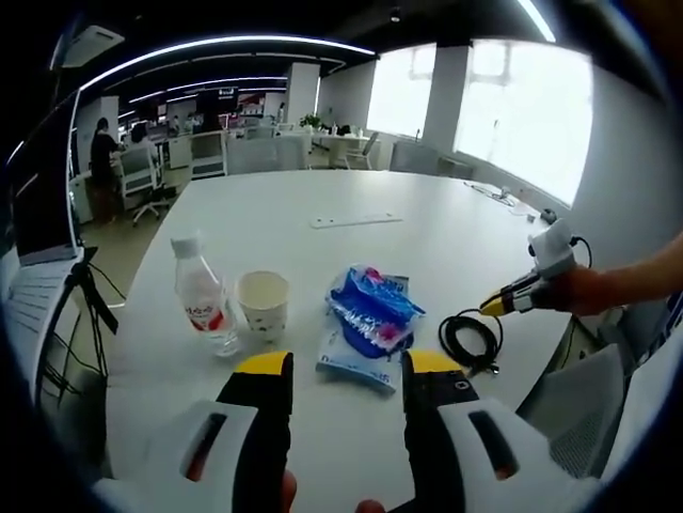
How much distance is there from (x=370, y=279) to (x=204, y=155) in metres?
2.53

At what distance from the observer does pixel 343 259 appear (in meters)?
0.48

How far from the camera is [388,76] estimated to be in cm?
338.8

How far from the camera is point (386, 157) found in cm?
388.5

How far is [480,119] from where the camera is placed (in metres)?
2.13

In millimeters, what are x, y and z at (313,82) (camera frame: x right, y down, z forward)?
(-949, -4674, 4723)

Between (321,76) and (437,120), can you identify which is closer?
(437,120)

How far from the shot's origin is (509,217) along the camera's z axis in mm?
1014

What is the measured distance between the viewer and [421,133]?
3.02 metres

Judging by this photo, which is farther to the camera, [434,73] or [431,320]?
[434,73]

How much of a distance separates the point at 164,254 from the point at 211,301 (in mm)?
360

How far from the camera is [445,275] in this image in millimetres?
478

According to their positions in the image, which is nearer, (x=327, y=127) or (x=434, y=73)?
(x=434, y=73)

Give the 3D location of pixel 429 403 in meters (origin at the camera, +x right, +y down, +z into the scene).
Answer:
(0.030, 0.054, 0.066)

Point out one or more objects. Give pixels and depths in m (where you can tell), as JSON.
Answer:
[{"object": "water bottle", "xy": [199, 295]}, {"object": "paper cup", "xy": [264, 305]}, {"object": "coiled black cable", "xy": [470, 341]}, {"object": "thin pale strip", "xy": [355, 220], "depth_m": 0.646}, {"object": "white counter", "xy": [427, 234], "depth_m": 0.637}]

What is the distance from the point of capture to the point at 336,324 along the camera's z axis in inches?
12.63

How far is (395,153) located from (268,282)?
243.2cm

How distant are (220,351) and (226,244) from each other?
29.8cm
